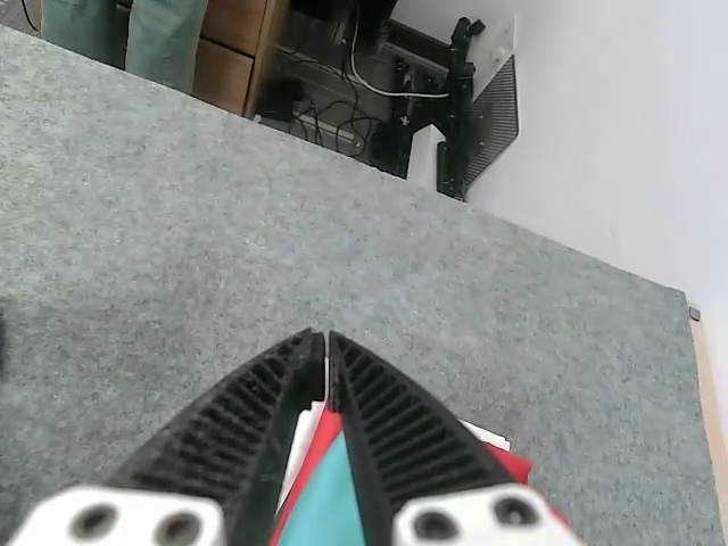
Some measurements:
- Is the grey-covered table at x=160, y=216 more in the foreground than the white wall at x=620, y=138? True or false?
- True.
